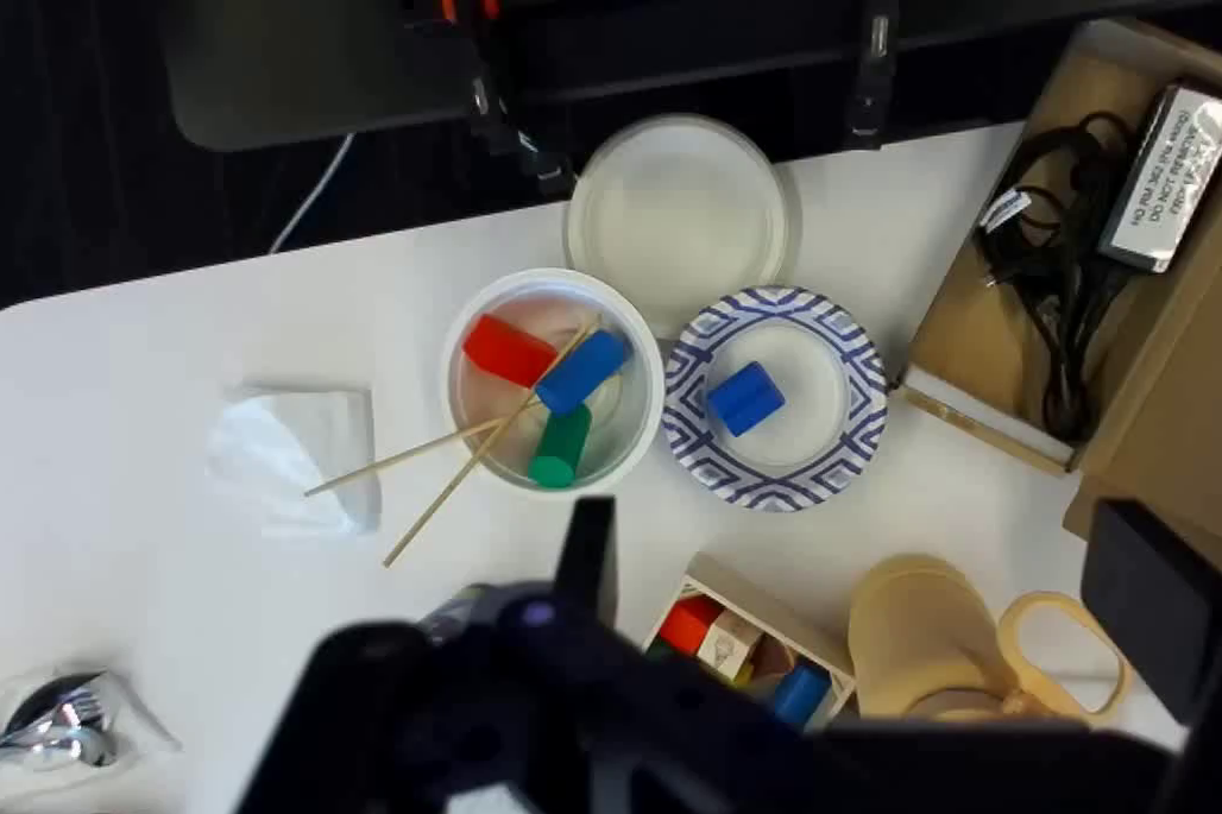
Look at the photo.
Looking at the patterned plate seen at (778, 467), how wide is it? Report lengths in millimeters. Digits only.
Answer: 152
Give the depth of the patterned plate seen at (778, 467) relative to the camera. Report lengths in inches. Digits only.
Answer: 24.5
